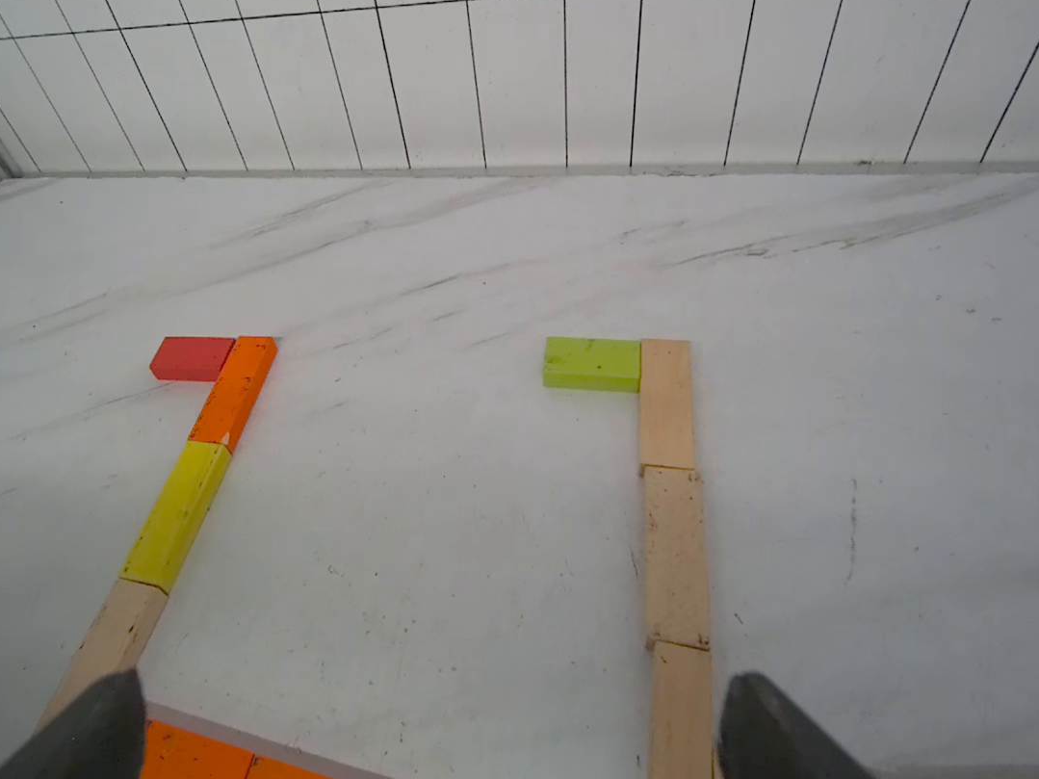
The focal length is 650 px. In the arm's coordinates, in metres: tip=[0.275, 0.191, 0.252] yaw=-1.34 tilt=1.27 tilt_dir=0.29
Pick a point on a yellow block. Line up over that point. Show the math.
Yellow block: pixel (177, 518)
Spot straight below the gripper: below the image
Offset right in the image ≈ -0.194 m
Offset up in the image ≈ 0.174 m
Image right, in the arm's axes = (cos(yaw), sin(yaw)) = (cos(-1.34), sin(-1.34)) = (0.229, -0.973)
Image up, in the arm's axes = (-sin(yaw), cos(yaw)) = (0.973, 0.229)
Move = offset right × image right + offset up × image up = -0.194 × (0.229, -0.973) + 0.174 × (0.973, 0.229) = (0.125, 0.229) m
Target = tip + move = (0.275, 0.191) + (0.125, 0.229) = (0.400, 0.420) m
Length of the move = √(0.125² + 0.229²) = 0.261 m
Already lined up (within 0.02 m)? 0.261 ≥ 0.02, so no
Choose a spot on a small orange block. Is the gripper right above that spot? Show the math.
Small orange block: pixel (196, 770)
Spot straight below the gripper: below the image
Offset right in the image ≈ -0.151 m
Offset up in the image ≈ 0.051 m
Image right, in the arm's axes = (cos(yaw), sin(yaw)) = (cos(-1.34), sin(-1.34)) = (0.229, -0.973)
Image up, in the arm's axes = (-sin(yaw), cos(yaw)) = (0.973, 0.229)
Move = offset right × image right + offset up × image up = -0.151 × (0.229, -0.973) + 0.051 × (0.973, 0.229) = (0.015, 0.159) m
Target = tip + move = (0.275, 0.191) + (0.015, 0.159) = (0.290, 0.350) m
Length of the move = √(0.015² + 0.159²) = 0.160 m
Lined up (within 0.02 m)? 0.160 ≥ 0.02, so no
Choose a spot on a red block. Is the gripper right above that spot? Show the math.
Red block: pixel (190, 357)
Spot straight below the gripper: below the image
Offset right in the image ≈ -0.220 m
Offset up in the image ≈ 0.298 m
Image right, in the arm's axes = (cos(yaw), sin(yaw)) = (cos(-1.34), sin(-1.34)) = (0.229, -0.973)
Image up, in the arm's axes = (-sin(yaw), cos(yaw)) = (0.973, 0.229)
Move = offset right × image right + offset up × image up = -0.220 × (0.229, -0.973) + 0.298 × (0.973, 0.229) = (0.240, 0.282) m
Target = tip + move = (0.275, 0.191) + (0.240, 0.282) = (0.515, 0.473) m
Length of the move = √(0.240² + 0.282²) = 0.370 m
Lined up (within 0.02 m)? 0.370 ≥ 0.02, so no
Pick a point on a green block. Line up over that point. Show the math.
Green block: pixel (601, 366)
Spot straight below the gripper: below the image
Offset right in the image ≈ 0.069 m
Offset up in the image ≈ 0.250 m
Image right, in the arm's axes = (cos(yaw), sin(yaw)) = (cos(-1.34), sin(-1.34)) = (0.229, -0.973)
Image up, in the arm's axes = (-sin(yaw), cos(yaw)) = (0.973, 0.229)
Move = offset right × image right + offset up × image up = 0.069 × (0.229, -0.973) + 0.250 × (0.973, 0.229) = (0.259, -0.010) m
Target = tip + move = (0.275, 0.191) + (0.259, -0.010) = (0.534, 0.181) m
Length of the move = √(0.259² + (-0.010)²) = 0.259 m
Already lined up (within 0.02 m)? 0.259 ≥ 0.02, so no
